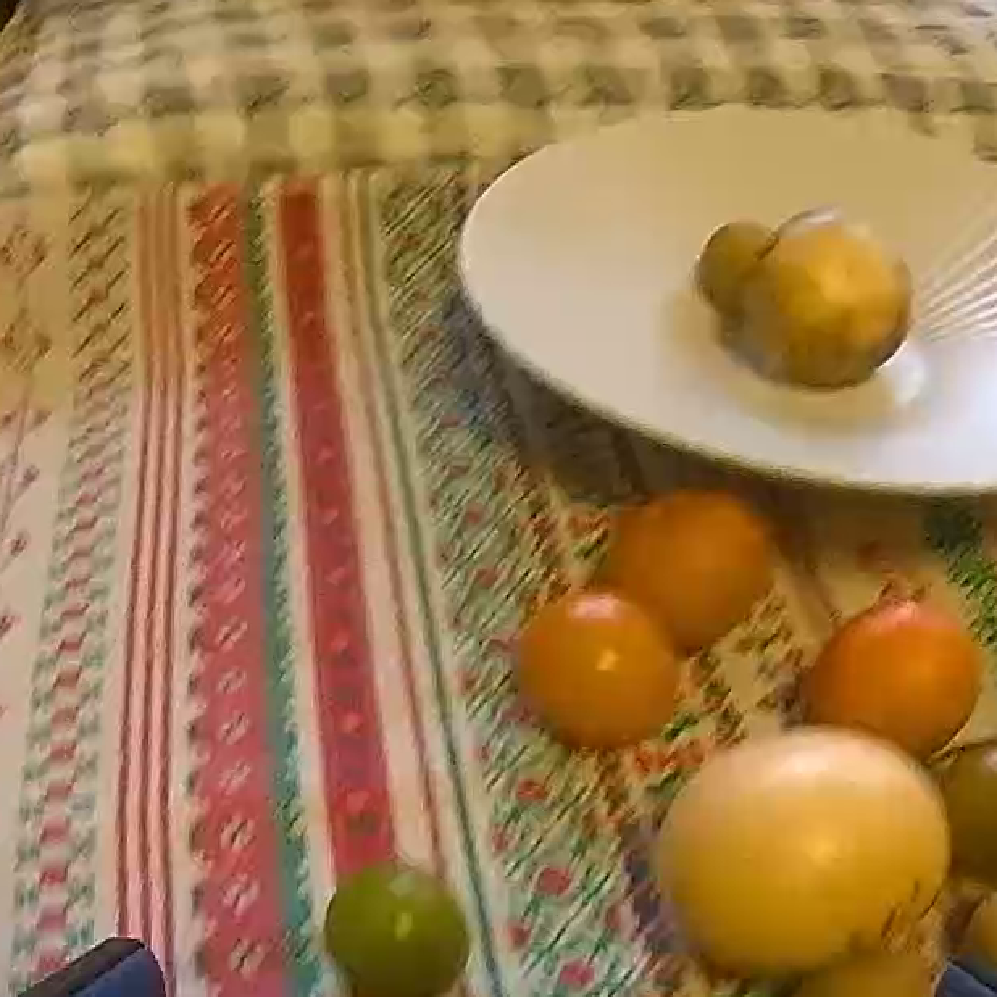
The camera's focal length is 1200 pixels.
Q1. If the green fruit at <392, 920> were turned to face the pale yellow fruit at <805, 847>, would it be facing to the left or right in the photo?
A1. Right

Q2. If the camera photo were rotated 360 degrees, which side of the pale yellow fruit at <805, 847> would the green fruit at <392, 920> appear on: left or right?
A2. Left

